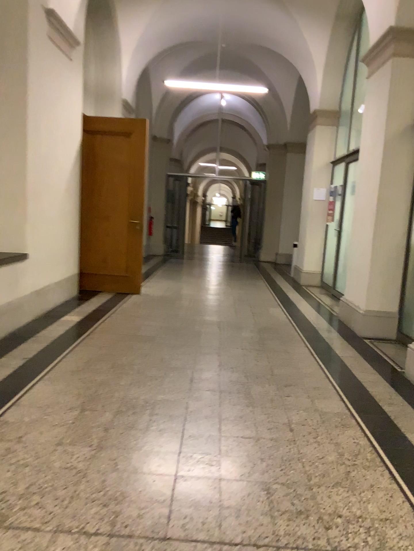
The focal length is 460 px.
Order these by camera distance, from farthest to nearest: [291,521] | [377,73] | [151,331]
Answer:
1. [377,73]
2. [151,331]
3. [291,521]

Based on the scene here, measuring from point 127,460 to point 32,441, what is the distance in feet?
1.66

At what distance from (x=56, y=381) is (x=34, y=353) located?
65 centimetres

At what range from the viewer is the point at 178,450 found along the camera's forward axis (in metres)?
2.26

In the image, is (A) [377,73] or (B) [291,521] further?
(A) [377,73]

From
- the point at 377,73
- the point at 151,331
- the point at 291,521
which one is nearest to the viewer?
the point at 291,521

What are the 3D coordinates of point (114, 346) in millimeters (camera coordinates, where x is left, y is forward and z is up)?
(763, 3799, -641)

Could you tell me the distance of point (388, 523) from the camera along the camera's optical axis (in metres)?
1.80

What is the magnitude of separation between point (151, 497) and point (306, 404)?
1.33m

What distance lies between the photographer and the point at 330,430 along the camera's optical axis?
8.39 ft

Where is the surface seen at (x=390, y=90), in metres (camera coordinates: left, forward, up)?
(-1.86, 4.62, 1.81)

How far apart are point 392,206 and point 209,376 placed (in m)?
2.73

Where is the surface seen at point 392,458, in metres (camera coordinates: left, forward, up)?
(-0.93, 2.29, -0.95)

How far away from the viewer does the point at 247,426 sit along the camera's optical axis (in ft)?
8.38

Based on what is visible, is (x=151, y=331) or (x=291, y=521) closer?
(x=291, y=521)

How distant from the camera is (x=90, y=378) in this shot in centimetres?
308

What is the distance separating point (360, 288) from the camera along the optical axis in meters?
4.83

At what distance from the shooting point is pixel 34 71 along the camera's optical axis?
425 centimetres

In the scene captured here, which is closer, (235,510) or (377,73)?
(235,510)

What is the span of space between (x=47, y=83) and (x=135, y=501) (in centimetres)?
401

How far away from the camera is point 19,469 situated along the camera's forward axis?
6.60 ft

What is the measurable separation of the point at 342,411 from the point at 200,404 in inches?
34.6

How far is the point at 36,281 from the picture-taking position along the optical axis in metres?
4.53
